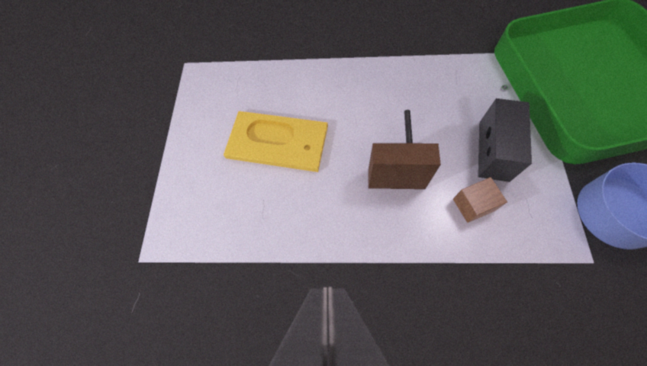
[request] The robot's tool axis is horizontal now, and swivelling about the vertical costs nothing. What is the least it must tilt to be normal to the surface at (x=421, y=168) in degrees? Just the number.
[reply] 0
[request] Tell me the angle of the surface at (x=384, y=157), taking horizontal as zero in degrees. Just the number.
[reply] 0
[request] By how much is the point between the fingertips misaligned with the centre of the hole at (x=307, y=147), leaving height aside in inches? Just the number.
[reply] 9
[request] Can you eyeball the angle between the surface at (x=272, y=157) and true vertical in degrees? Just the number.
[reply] 89
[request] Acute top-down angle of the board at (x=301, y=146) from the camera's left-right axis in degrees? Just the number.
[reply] 11
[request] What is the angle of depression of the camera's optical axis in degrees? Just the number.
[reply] 67
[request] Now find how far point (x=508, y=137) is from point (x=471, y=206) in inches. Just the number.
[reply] 4
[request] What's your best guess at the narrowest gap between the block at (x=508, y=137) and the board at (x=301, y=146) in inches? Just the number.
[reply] 9
